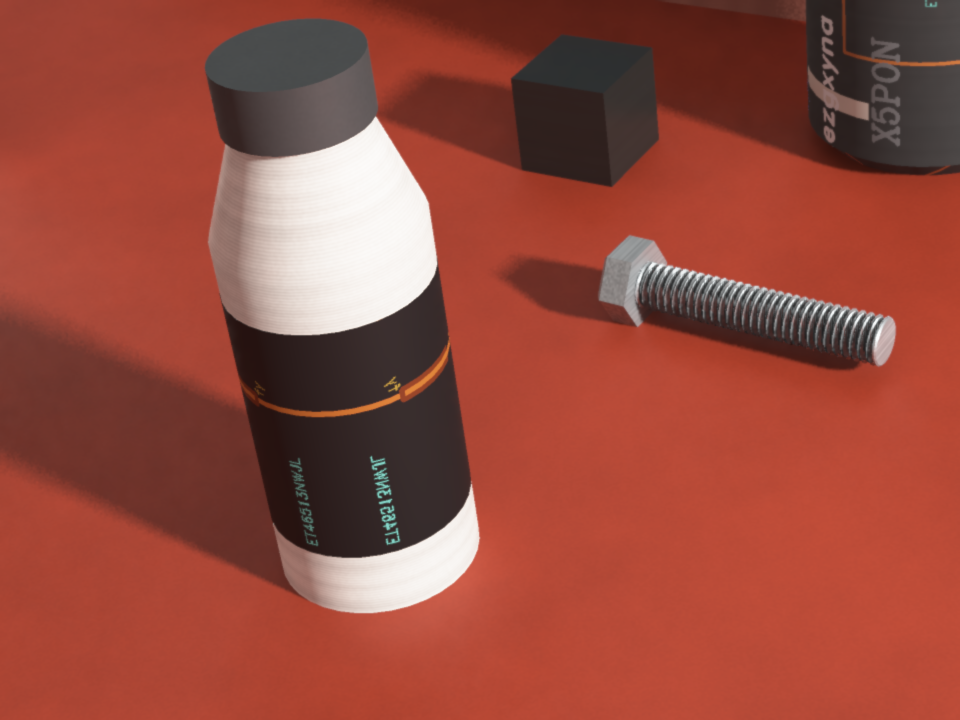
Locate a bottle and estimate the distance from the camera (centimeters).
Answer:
(337, 322), 36.1 centimeters

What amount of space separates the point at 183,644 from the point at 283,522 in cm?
3.3

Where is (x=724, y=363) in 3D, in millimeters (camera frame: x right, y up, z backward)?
(58, -1, -460)

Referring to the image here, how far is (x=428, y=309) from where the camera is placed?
1.225 feet

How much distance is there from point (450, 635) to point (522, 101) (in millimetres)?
192

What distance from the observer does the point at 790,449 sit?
42.9 centimetres

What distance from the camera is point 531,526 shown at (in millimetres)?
418

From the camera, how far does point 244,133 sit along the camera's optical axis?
13.71 inches

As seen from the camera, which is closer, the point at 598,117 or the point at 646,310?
the point at 646,310

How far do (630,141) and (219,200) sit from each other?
20.0cm

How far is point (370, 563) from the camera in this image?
39.4 centimetres

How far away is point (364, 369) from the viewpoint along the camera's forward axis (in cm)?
36.8

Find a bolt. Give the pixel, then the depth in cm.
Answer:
[736, 306], 45.6 cm

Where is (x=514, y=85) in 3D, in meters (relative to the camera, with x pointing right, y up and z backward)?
(0.009, 0.076, -0.534)

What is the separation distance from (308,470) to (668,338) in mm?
122

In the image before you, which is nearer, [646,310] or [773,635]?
[773,635]

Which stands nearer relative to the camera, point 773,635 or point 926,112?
point 773,635

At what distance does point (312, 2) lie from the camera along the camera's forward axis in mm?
665

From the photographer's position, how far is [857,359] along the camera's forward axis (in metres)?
0.447
